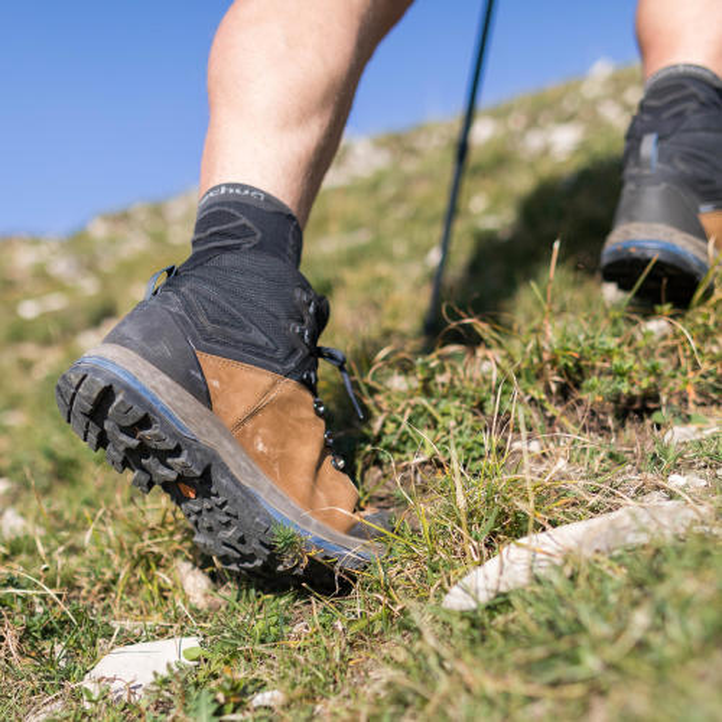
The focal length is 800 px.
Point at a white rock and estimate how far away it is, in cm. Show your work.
Location: (565, 545)
Edge pixels: (444, 599), (698, 510)
Apparent size = √((698 − 444)² + (599 − 510)²) = 269 px
Actual size ≈ 17.0 cm
Distance = focal length × actual size ÷ apparent size = 800 × 17.0 ÷ 269 = 50.6 cm
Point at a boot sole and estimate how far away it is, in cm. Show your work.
Location: (194, 465)
Edge pixels: (72, 367), (353, 569)
Apparent size = √((353 − 72)² + (569 − 367)²) = 346 px
Actual size ≈ 25.7 cm
Distance = focal length × actual size ÷ apparent size = 800 × 25.7 ÷ 346 = 59.4 cm
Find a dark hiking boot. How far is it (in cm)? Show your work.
Location: (227, 403)
Edge pixels: (172, 267), (296, 571)
Apparent size = √((296 − 172)² + (571 − 267)²) = 328 px
Actual size ≈ 25.3 cm
Distance = focal length × actual size ÷ apparent size = 800 × 25.3 ÷ 328 = 61.7 cm
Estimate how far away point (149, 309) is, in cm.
60.7
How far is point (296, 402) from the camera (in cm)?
65.3
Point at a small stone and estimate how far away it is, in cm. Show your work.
Location: (137, 667)
Edge pixels: (85, 688), (198, 641)
Apparent size = √((198 − 85)² + (688 − 641)²) = 122 px
Actual size ≈ 8.8 cm
Distance = focal length × actual size ÷ apparent size = 800 × 8.8 ÷ 122 = 57.7 cm
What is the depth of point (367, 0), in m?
0.671
